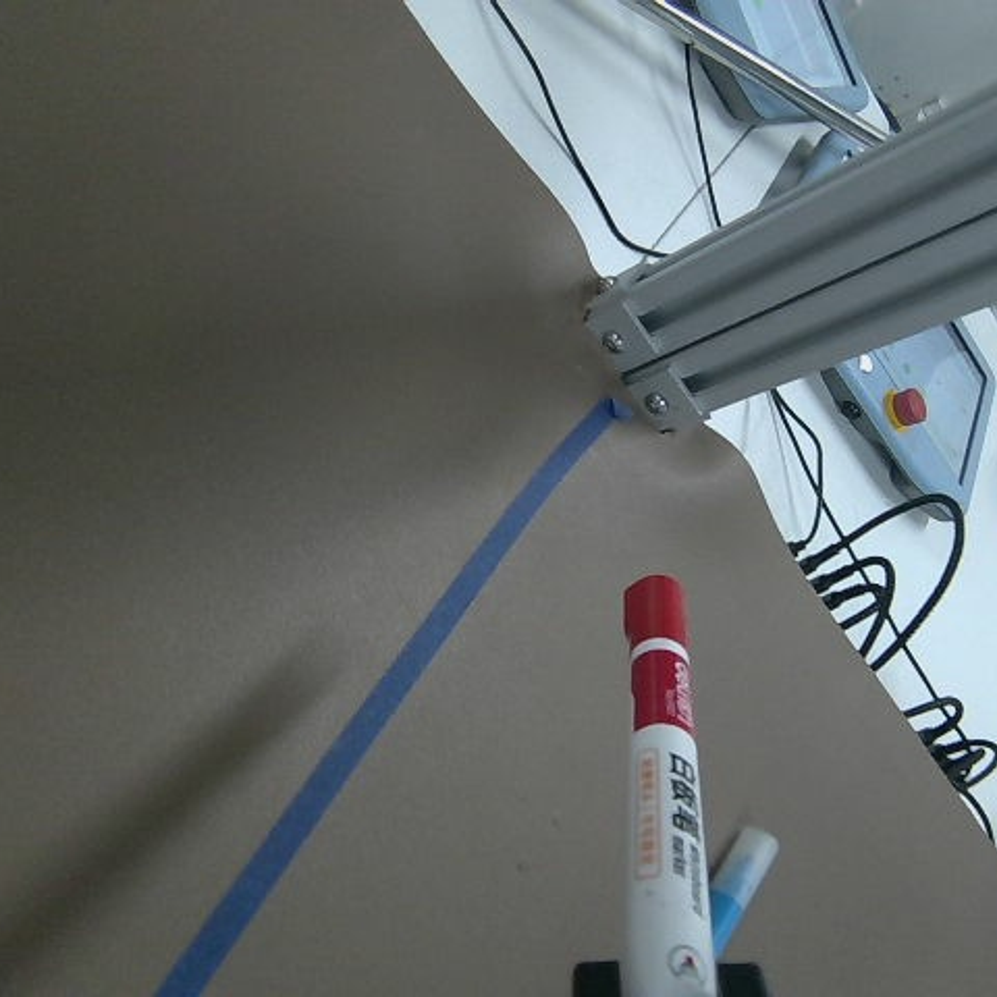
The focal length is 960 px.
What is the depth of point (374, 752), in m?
0.291
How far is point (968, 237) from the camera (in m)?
0.318
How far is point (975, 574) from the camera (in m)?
0.887
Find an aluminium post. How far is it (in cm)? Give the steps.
Pixel: (929, 229)
Edge pixels: (912, 129), (981, 307)
Size in pixels = sqrt((981 - 912)**2 + (307 - 129)**2) = 191 px
Real size ~ 6.4 cm
Depth = focal length * real size / size in pixels = 960 * 6.4 / 191 = 32.2 cm
